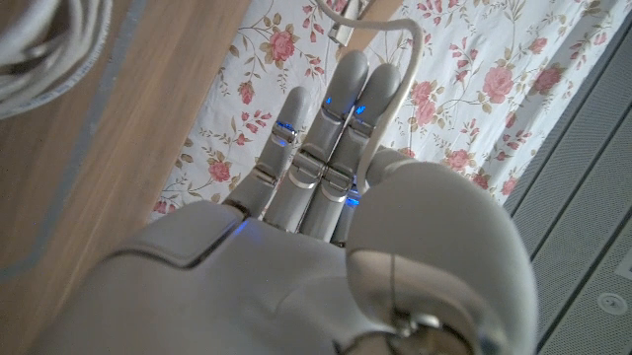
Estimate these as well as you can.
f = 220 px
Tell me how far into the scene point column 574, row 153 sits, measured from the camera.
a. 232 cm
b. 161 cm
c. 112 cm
c
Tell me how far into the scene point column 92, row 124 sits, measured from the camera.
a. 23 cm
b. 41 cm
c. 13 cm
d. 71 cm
a
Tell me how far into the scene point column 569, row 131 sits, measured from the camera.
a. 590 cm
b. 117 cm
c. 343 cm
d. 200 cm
b
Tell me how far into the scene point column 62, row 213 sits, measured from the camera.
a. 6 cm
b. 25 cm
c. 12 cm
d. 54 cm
b
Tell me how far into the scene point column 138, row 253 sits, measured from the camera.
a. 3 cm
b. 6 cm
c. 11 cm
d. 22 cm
b
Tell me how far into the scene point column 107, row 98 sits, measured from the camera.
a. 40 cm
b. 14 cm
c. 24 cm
c
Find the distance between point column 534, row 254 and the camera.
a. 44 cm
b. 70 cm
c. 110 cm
c
